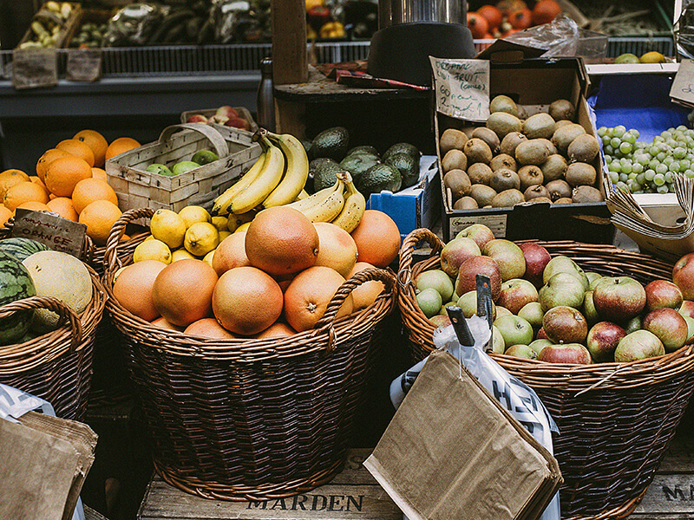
Report the depth value at the banana at (261, 180). (Unit: m) Roughly is fine.
Answer: Around 1.4 meters.
What's the depth to the wicker basket at (250, 396), in m? Roughly is fine.
Answer: That's 1.1 meters.
Now find how far the pile of kiwi at (520, 158) is from the wicker basket at (250, 396). (Unit: m) Roughly is fine.
Answer: Around 0.7 meters, point to point.
In three-dimensional space, how far apart are the banana at (261, 180) and the spot at pixel (536, 208), in m? Roughly is fine.
Answer: roughly 0.5 meters
